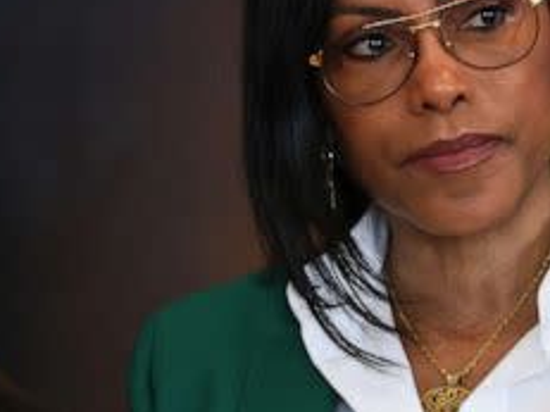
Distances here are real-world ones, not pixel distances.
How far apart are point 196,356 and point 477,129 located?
2.44 feet

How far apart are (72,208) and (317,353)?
256 cm

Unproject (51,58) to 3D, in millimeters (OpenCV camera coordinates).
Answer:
(-438, -289, 8108)

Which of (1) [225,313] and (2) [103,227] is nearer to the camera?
(1) [225,313]

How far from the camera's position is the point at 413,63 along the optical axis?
537 cm

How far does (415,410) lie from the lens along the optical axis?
5.48 m

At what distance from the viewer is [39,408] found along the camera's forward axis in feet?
26.0

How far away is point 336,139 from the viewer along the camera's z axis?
587 centimetres

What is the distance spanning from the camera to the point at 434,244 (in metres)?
5.86

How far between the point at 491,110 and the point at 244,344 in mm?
688

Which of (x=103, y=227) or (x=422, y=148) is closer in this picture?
(x=422, y=148)

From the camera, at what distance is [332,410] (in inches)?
219

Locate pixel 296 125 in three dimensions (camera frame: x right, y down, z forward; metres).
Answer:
(0.03, -0.11, 5.76)

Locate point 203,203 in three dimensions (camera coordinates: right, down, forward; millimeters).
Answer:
(-144, -5, 8348)

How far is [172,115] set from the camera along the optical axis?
8295 mm

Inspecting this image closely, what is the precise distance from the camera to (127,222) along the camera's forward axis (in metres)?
8.24

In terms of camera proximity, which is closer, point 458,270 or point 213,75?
point 458,270

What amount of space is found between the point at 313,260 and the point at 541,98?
1.83 ft

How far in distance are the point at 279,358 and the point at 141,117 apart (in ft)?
8.28

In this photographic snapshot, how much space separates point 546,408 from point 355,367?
0.34m

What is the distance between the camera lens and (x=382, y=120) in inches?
215
